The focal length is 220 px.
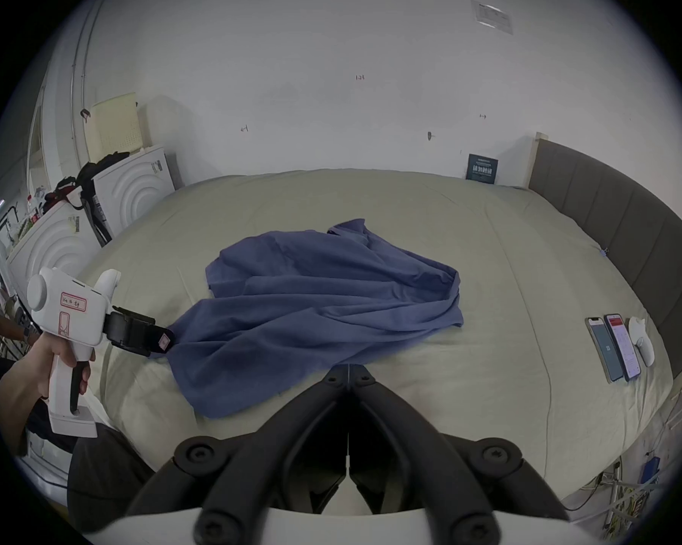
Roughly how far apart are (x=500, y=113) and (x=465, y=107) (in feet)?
0.674

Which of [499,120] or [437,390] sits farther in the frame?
[499,120]

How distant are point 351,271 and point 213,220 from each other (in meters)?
0.504

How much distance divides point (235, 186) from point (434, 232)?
0.848 metres

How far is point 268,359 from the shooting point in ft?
0.730

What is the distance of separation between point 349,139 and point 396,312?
100.5 centimetres

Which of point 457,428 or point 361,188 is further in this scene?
point 361,188

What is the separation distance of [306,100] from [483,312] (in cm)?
115.6

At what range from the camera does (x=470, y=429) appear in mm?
161

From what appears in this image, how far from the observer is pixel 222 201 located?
0.699 meters

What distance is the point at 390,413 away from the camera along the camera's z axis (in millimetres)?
65

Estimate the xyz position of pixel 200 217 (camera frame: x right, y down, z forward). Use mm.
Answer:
(-467, -183, 605)

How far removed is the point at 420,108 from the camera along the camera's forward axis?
790mm

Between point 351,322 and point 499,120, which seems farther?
point 499,120

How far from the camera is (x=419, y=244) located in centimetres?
41.5

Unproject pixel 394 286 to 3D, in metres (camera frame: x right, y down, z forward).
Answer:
(0.077, 0.020, 0.301)

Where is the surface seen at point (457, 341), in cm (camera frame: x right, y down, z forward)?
(15.3, 9.0, 24.6)

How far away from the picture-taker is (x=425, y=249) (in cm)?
40.0

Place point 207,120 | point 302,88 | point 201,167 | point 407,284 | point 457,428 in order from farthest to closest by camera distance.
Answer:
point 201,167 → point 207,120 → point 302,88 → point 407,284 → point 457,428

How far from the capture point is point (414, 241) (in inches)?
16.67

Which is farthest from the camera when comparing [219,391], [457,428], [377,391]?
[219,391]

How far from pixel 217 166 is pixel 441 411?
5.083 ft

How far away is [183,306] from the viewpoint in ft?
1.020
